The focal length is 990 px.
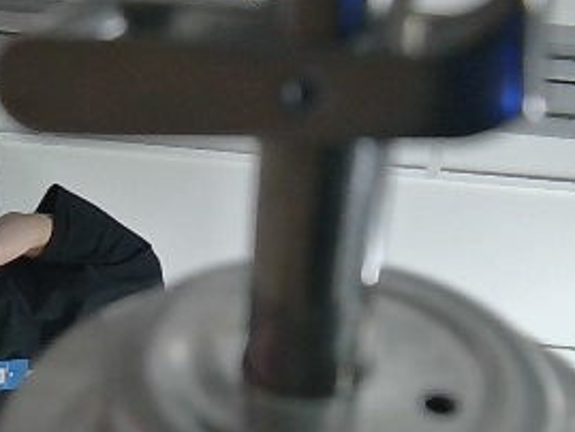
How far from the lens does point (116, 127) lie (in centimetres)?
13.0

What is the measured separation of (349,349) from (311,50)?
40 millimetres

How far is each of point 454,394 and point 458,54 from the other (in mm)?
45

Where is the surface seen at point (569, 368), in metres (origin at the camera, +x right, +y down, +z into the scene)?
(0.042, 0.023, 0.153)

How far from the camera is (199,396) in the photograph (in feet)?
0.439

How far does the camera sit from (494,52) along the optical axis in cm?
12.2

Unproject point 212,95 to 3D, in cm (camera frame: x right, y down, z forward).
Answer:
(-1.0, -1.5, 12.6)

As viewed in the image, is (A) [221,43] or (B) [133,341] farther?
(B) [133,341]

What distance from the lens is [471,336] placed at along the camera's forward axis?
148 mm

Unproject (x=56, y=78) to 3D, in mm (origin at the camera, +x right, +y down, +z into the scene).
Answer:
(-31, -18, 131)

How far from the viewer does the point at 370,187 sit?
0.423ft

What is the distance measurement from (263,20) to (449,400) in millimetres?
56

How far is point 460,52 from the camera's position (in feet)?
0.397

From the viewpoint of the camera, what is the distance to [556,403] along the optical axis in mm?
138

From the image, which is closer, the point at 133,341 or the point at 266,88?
the point at 266,88

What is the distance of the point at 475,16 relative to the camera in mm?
126

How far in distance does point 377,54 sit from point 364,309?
35 millimetres

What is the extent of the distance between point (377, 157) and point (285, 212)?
13mm

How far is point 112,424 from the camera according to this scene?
133 mm

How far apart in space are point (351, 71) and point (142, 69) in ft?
0.088
